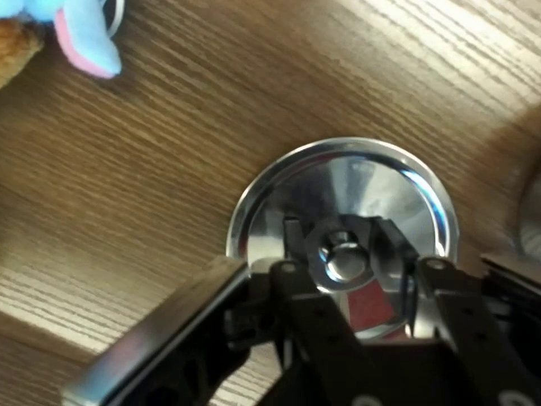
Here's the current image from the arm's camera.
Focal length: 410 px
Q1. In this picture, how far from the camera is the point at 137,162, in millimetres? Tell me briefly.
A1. The scene depth at the point at 137,162 is 169mm.

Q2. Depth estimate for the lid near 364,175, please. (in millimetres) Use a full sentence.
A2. In camera coordinates, the lid near 364,175 has a depth of 170mm.

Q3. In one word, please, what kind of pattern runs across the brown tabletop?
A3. Woodgrain

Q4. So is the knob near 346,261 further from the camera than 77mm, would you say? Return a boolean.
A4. True

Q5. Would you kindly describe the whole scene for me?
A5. A black gripper is positioned over a shiny, round metal object resting on a brown wooden surface. Part of a light blue and pink plush item and something orange-brown can be seen at the upper left. Another object is partly visible at the right edge.

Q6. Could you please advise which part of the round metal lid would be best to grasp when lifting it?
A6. The knob in the center.

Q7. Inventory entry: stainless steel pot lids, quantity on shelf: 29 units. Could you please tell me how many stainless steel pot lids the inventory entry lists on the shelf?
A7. The entry lists 29 units.

